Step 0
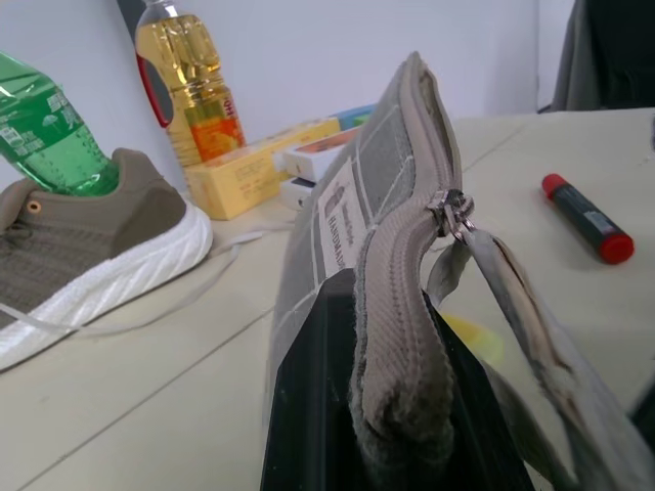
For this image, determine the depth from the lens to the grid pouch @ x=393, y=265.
67 millimeters

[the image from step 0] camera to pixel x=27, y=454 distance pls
206 millimeters

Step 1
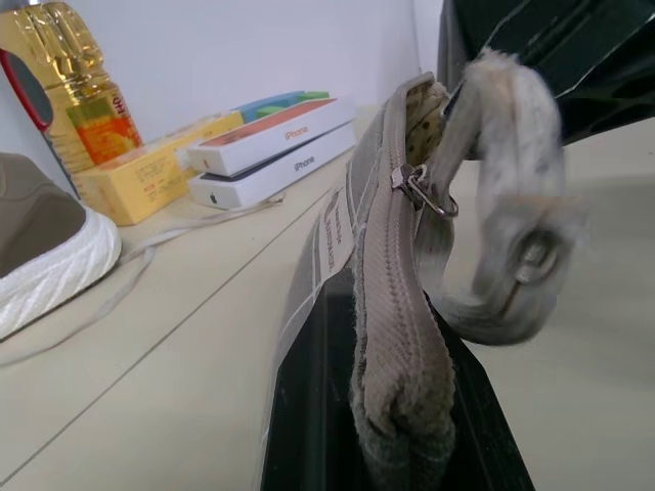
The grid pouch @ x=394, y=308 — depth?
61 millimeters

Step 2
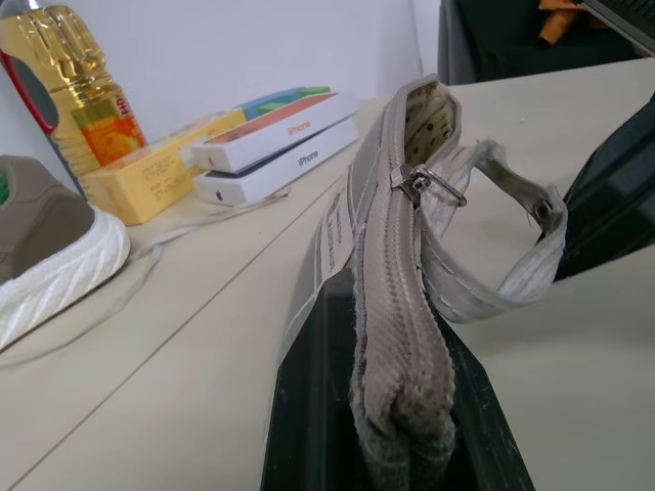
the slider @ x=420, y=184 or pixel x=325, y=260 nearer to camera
the slider @ x=420, y=184

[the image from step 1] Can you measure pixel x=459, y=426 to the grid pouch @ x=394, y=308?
19 millimeters

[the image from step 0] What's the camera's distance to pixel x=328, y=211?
156 millimeters

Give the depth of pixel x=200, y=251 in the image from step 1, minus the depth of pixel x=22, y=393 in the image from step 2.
101 millimeters

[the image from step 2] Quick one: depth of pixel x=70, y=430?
197 millimeters

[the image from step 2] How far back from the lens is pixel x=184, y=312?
260 millimeters

